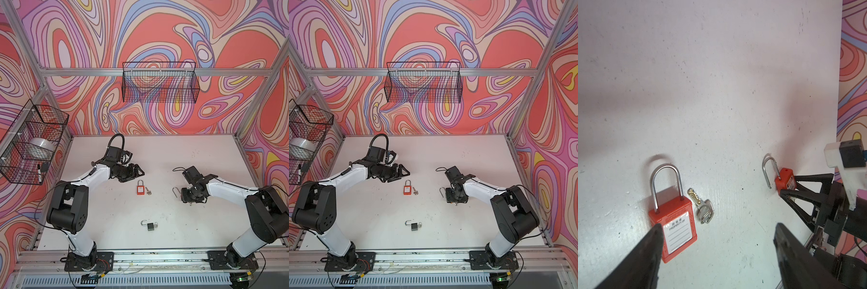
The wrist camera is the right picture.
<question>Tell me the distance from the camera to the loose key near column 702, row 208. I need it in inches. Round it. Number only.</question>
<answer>8</answer>
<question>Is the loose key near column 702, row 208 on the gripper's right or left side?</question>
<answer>left</answer>
